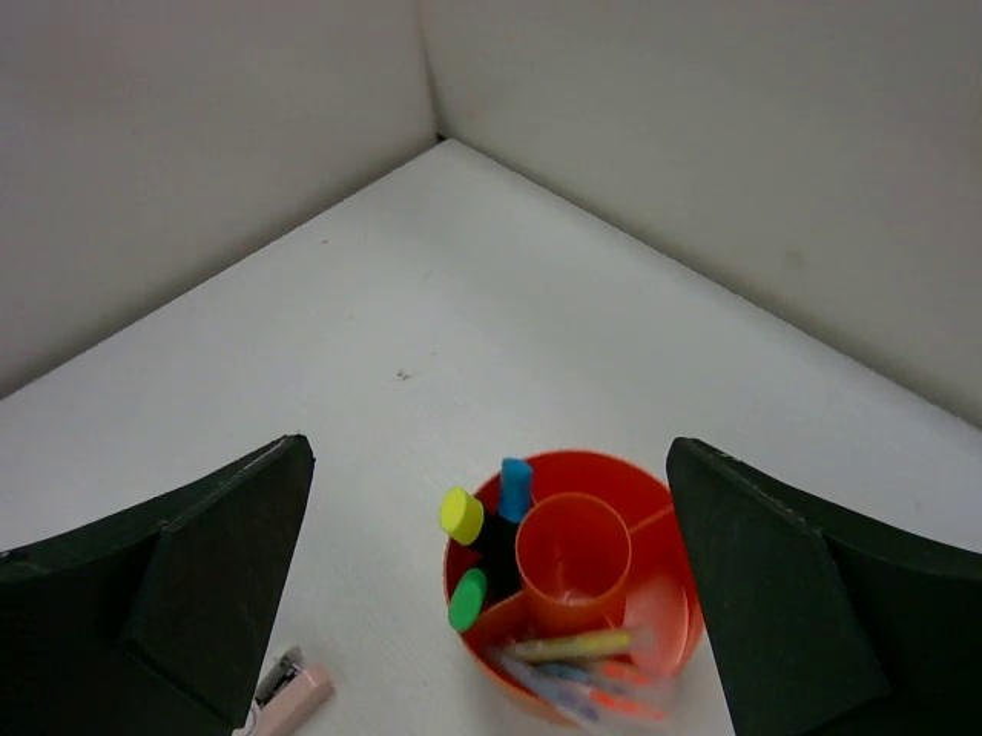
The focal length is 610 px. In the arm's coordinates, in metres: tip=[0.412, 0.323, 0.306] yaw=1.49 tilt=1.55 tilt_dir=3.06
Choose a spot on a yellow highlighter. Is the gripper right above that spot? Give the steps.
Yellow highlighter: at (608, 643)
Where the gripper would land: (539, 668)
Offset right in the image ≈ 0.036 m
Offset up in the image ≈ 0.009 m
Image right, in the arm's axes = (cos(yaw), sin(yaw)) = (cos(1.49), sin(1.49)) = (0.081, 0.997)
Image up, in the arm's axes = (-sin(yaw), cos(yaw)) = (-0.997, 0.081)
Move = offset right * image right + offset up * image up = 0.036 * (0.081, 0.997) + 0.009 * (-0.997, 0.081) = (-0.006, 0.037) m
Target = tip + move = (0.412, 0.323) + (-0.006, 0.037) = (0.406, 0.360) m
Length of the move = sqrt((-0.006)^2 + 0.037^2) = 0.037 m
Lined up (within 0.02 m)? 0.037 >= 0.02, so no
